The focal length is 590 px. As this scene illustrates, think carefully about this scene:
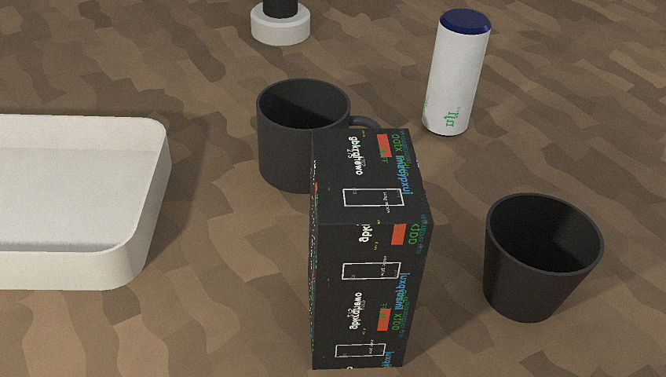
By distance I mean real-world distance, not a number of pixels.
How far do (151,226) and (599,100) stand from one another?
564 mm

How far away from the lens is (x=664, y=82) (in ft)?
2.60

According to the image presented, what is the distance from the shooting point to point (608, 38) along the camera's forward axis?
0.88 m

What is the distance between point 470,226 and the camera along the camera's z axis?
572 millimetres

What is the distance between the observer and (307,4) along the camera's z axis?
0.92 meters

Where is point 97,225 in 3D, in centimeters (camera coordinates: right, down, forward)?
(-21.6, 3.4, 54.6)

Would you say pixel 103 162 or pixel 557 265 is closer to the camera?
pixel 557 265

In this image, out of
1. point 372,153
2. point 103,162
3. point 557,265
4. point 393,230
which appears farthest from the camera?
point 103,162

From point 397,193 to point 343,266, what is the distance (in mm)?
56

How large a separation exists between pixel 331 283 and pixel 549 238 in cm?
22.6

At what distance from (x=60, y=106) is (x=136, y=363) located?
1.220ft

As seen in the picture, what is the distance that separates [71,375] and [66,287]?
0.08m

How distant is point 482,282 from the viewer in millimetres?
521

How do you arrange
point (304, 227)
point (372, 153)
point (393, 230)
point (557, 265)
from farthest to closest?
point (304, 227) → point (557, 265) → point (372, 153) → point (393, 230)

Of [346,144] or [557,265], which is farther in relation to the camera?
[557,265]

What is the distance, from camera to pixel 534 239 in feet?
1.69

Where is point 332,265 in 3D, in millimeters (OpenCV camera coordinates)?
(0, 48, 370)

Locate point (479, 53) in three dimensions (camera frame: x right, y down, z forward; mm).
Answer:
(150, -139, 609)

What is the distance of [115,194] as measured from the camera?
0.58 metres

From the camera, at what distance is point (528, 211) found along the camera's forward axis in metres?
0.50

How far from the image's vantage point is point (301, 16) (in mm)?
813

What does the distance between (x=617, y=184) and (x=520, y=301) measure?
24.3 centimetres
